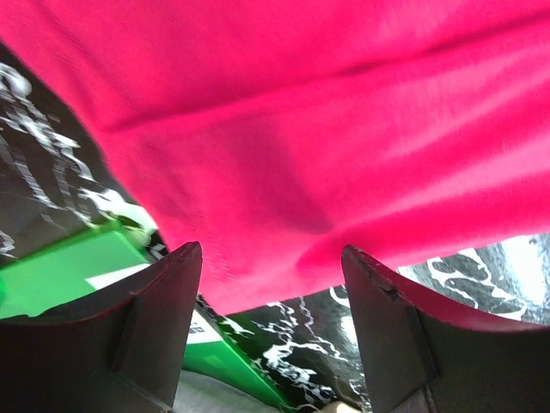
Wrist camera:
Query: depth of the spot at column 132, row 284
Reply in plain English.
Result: Depth: 9.4 cm.
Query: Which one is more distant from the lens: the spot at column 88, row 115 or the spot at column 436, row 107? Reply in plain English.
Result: It's the spot at column 88, row 115.
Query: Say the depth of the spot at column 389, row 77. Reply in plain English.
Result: Roughly 11.1 cm from the viewpoint.
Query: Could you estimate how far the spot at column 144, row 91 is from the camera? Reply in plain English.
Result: Around 12.7 cm.
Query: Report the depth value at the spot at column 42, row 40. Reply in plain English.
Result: Estimated at 12.0 cm.
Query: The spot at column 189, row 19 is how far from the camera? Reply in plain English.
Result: 11.4 cm or so.
